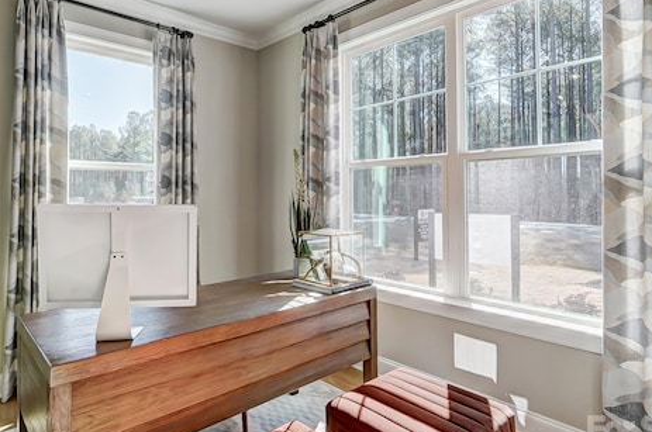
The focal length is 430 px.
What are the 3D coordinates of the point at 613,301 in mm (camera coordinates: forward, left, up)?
(2047, -1249, -373)

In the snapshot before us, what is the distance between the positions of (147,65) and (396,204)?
229 centimetres

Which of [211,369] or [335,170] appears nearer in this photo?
[211,369]

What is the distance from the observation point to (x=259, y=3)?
10.9ft

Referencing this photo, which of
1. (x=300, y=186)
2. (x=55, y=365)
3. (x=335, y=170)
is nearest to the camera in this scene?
(x=55, y=365)

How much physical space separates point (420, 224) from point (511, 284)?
66 centimetres

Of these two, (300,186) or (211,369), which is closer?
(211,369)

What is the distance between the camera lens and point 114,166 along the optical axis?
10.4ft

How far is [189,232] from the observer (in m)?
1.45

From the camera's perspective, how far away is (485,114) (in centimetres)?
269

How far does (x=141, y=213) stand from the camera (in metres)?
1.37

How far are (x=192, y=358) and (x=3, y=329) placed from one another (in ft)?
6.62

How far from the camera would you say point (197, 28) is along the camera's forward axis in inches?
141

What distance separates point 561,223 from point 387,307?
3.98ft

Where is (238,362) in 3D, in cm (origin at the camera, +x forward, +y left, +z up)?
(160, 33, -55)

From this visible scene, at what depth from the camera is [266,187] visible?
4047mm

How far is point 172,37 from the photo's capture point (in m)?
3.34

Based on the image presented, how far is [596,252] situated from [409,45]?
1.73m

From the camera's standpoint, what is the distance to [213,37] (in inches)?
146

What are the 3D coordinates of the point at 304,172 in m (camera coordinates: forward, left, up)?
(3.40, 0.18, 0.35)

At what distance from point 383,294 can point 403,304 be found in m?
0.16

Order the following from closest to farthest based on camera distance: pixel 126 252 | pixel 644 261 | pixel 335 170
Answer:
pixel 126 252 → pixel 644 261 → pixel 335 170

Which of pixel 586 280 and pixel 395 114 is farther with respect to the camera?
pixel 395 114
